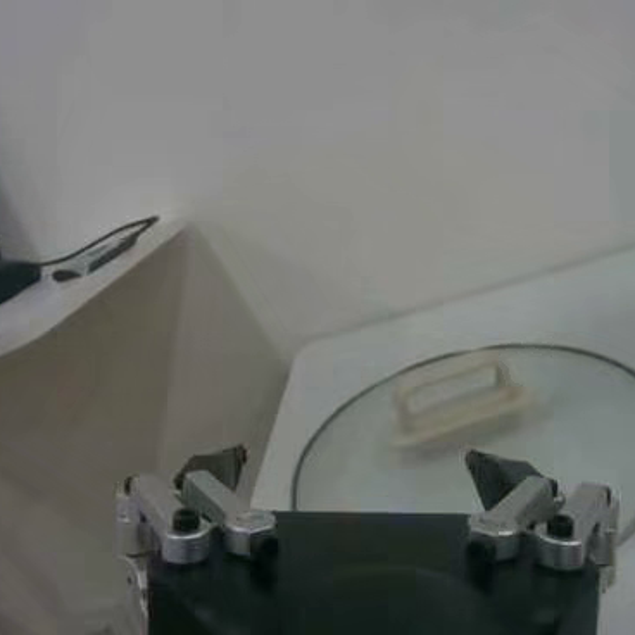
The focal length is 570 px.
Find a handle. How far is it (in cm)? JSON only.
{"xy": [477, 406], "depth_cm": 41.7}
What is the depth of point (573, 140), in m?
0.619
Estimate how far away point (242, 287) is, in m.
0.715
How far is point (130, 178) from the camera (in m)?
0.671
